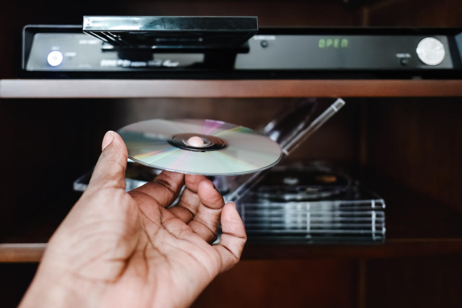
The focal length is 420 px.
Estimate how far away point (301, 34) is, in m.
0.37
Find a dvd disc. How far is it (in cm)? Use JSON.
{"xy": [199, 146], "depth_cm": 33.4}
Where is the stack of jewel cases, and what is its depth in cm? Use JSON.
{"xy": [311, 208], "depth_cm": 39.9}
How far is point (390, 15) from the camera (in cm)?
50.9
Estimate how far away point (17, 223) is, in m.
0.38
